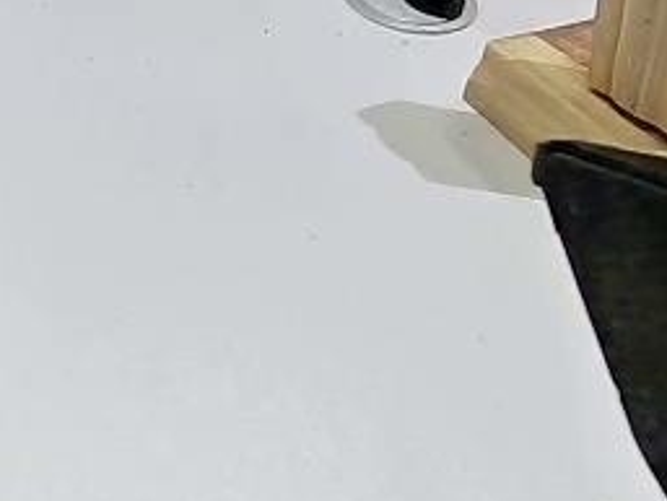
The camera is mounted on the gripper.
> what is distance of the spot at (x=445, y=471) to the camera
20.8 centimeters.
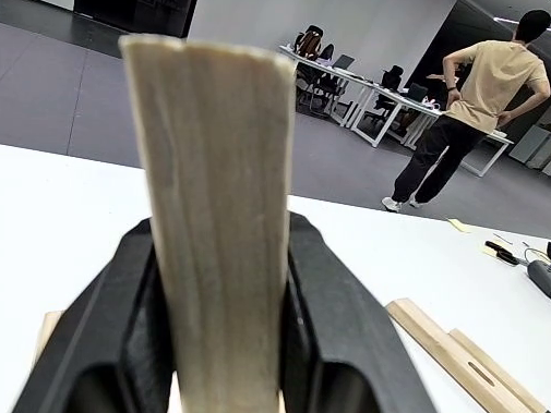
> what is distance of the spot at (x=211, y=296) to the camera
6.3 centimeters.
